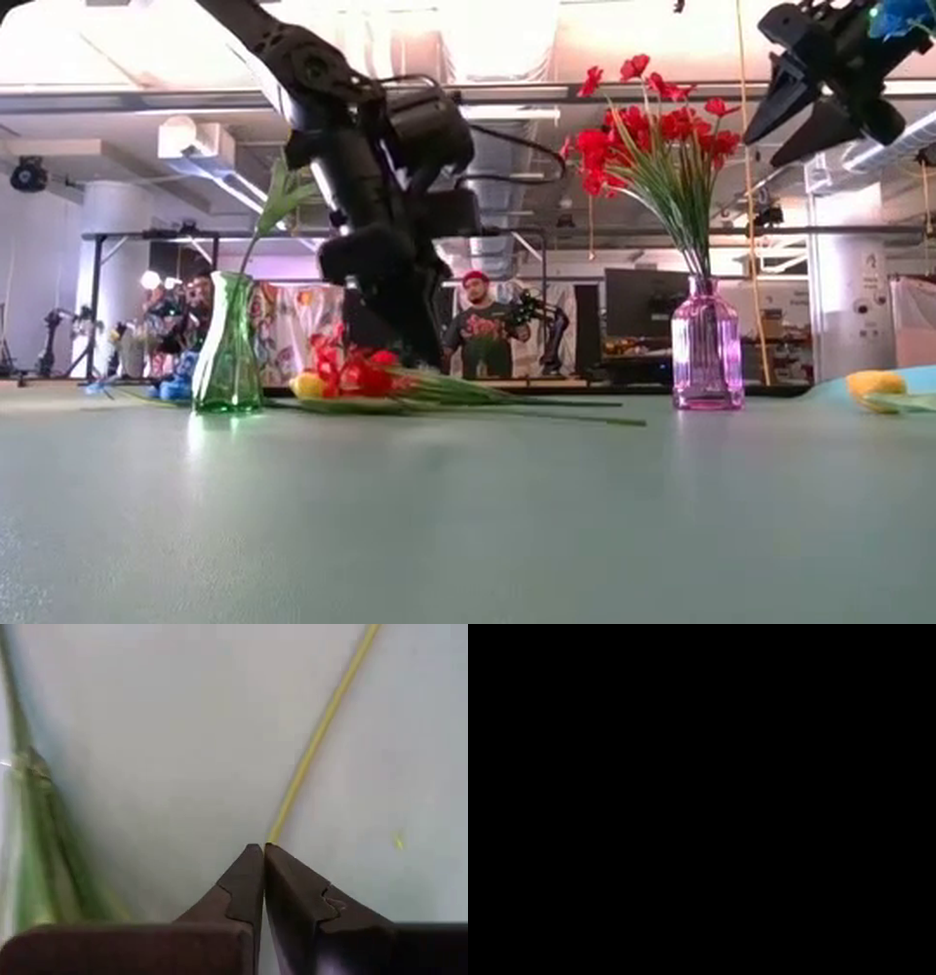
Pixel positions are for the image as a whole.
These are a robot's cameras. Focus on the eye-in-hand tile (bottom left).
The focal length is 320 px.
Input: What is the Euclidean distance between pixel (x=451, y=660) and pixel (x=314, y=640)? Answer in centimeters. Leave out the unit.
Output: 6.4
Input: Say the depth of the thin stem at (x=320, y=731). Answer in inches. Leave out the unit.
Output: 5.8
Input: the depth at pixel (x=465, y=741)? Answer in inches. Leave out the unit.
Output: 5.6
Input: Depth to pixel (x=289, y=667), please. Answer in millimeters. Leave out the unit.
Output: 151
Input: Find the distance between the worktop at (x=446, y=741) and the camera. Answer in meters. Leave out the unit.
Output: 0.143
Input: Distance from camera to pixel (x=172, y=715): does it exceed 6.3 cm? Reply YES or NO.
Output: YES
